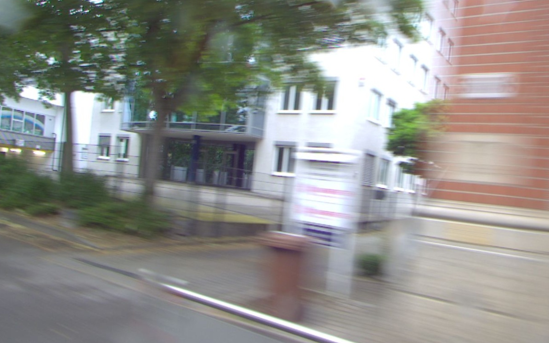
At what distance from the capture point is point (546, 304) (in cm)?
309

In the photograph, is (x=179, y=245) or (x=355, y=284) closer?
(x=355, y=284)

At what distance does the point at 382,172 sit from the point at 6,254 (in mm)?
21148

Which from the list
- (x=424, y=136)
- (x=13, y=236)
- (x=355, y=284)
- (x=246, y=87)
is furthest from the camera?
(x=424, y=136)

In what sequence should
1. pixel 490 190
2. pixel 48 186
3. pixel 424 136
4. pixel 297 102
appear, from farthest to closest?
pixel 297 102 → pixel 424 136 → pixel 48 186 → pixel 490 190

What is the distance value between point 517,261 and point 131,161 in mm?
31350

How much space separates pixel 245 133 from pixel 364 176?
668 centimetres

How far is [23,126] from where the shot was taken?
47.2m

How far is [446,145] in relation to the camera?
3657 mm

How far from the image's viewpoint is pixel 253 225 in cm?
1132

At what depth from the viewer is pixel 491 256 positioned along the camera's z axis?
10.7 feet

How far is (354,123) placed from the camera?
22182mm

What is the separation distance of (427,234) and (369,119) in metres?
20.6

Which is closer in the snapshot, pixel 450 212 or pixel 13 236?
pixel 450 212

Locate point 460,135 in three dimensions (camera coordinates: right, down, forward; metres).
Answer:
(1.52, -0.28, 3.61)

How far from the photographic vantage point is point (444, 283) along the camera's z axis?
3434 millimetres

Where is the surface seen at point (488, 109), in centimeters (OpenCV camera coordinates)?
(169, -48, 348)

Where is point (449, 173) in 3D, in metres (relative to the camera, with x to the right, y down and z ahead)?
(1.44, 0.02, 3.62)

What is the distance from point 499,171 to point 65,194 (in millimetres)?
8930

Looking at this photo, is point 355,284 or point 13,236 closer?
point 355,284

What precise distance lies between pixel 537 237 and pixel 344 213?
9.68 feet

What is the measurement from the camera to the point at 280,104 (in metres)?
25.1

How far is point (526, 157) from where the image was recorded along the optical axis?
10.8 ft
